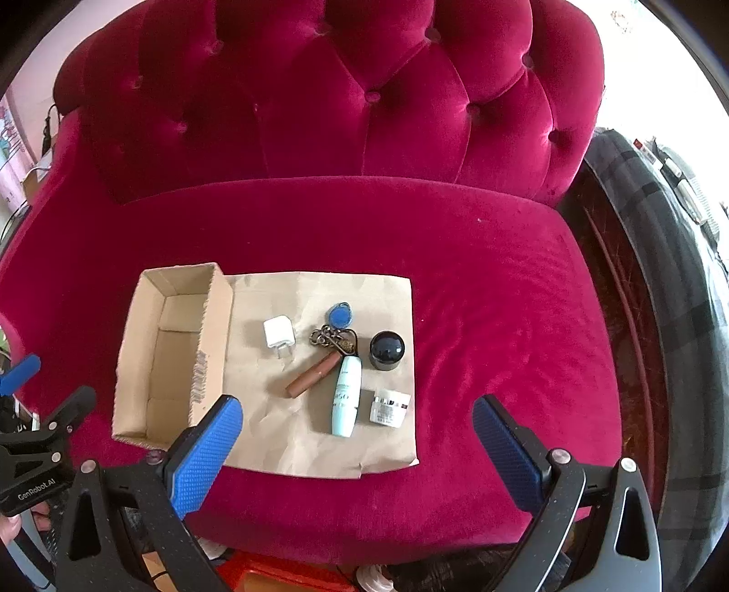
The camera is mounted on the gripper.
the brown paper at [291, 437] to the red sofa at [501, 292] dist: 33.3 cm
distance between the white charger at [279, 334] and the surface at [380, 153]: 35.1 cm
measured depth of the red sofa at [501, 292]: 36.5 cm
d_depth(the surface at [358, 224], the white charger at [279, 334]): 9.3 cm
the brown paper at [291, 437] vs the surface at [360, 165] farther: the surface at [360, 165]
